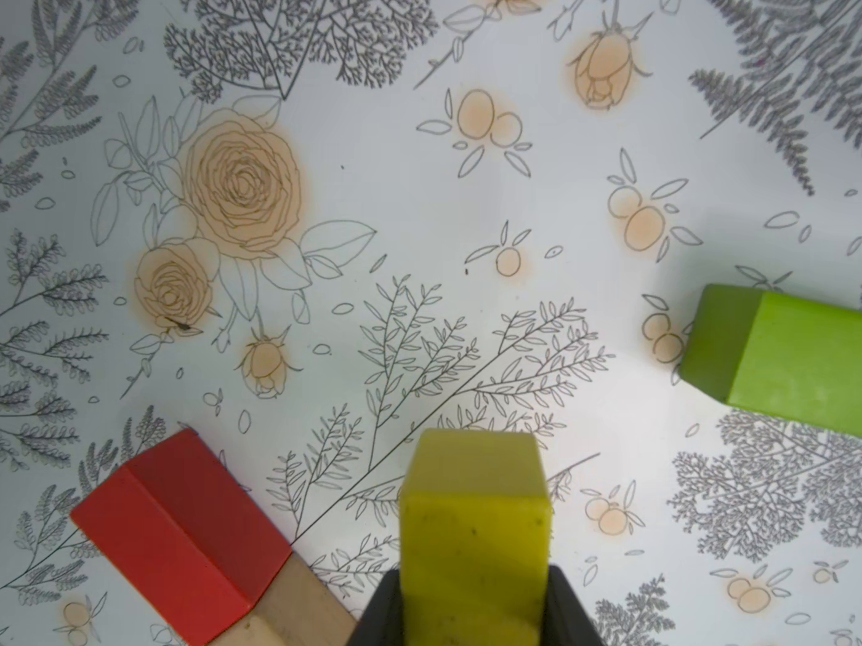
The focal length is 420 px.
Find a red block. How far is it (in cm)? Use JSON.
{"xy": [173, 522], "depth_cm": 12.7}
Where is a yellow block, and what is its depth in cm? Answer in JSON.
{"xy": [473, 491], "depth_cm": 7.6}
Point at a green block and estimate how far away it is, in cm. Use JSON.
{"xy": [835, 368], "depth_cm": 10.6}
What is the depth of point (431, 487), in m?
0.08
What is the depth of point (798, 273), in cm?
12.9
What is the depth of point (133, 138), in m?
0.13
